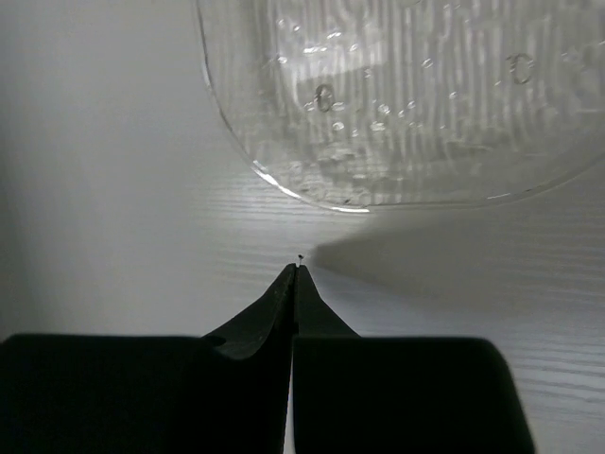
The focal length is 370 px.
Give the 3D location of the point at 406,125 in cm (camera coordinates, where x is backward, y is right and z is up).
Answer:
(-13.0, 3.4, 3.5)

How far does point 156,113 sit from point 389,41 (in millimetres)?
108

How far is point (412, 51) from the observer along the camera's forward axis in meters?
0.124

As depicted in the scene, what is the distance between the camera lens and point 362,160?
5.47 inches

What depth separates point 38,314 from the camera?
0.787ft

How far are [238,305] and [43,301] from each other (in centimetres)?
14.9

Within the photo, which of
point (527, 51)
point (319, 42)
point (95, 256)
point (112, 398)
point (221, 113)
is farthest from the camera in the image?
point (95, 256)

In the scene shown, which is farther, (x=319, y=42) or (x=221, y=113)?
(x=221, y=113)

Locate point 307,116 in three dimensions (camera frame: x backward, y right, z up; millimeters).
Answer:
(-143, -1, 41)

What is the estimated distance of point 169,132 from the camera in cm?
16.9

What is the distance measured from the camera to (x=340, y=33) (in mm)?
131

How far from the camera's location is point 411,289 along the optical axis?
0.469ft

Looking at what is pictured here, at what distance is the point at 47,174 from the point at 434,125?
206 mm

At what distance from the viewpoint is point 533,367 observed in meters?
0.133

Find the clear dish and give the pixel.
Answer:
[406,95]

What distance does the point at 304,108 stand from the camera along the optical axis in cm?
14.2

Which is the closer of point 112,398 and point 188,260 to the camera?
point 112,398

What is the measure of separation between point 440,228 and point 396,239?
0.054 ft
